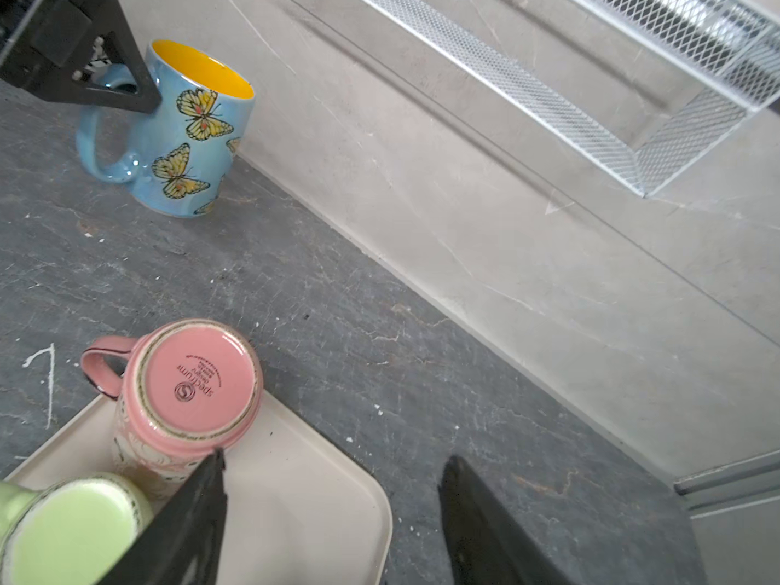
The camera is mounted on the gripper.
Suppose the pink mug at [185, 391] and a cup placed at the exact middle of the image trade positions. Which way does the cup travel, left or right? left
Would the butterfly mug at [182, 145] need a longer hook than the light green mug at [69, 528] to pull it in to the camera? yes
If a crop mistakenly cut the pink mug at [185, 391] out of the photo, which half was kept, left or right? right
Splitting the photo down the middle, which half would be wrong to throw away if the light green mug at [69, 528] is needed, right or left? left
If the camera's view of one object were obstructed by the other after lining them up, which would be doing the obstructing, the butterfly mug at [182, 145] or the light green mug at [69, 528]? the light green mug
